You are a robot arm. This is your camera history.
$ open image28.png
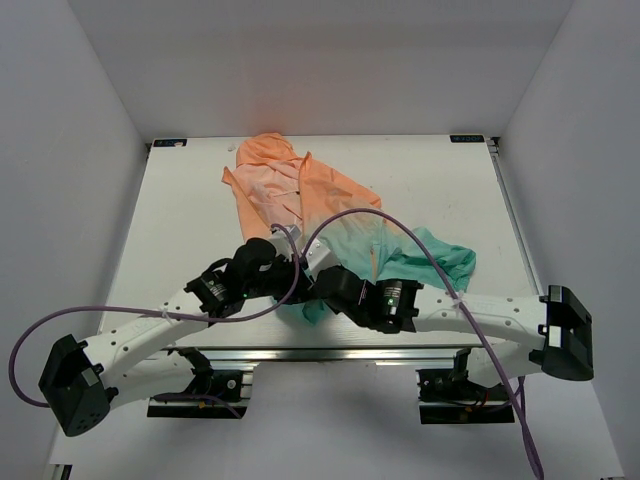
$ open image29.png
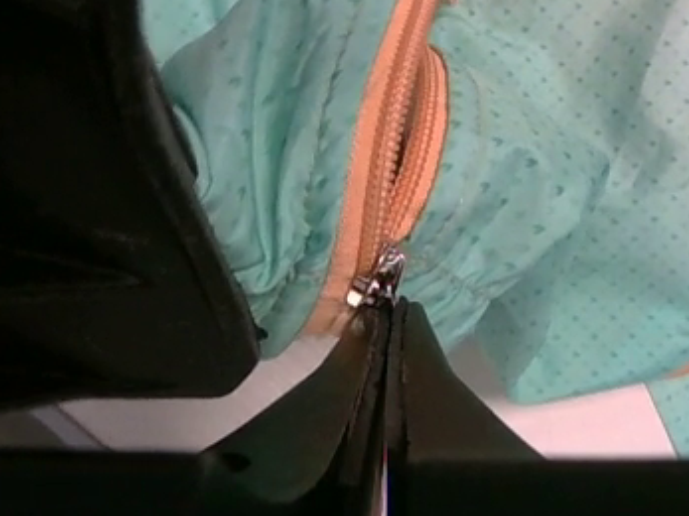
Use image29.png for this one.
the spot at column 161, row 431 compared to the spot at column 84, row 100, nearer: the spot at column 84, row 100
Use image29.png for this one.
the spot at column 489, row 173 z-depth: 14.6 centimeters
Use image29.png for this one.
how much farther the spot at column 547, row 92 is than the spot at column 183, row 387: 14.5 centimeters
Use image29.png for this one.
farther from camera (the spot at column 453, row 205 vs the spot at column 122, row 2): the spot at column 453, row 205
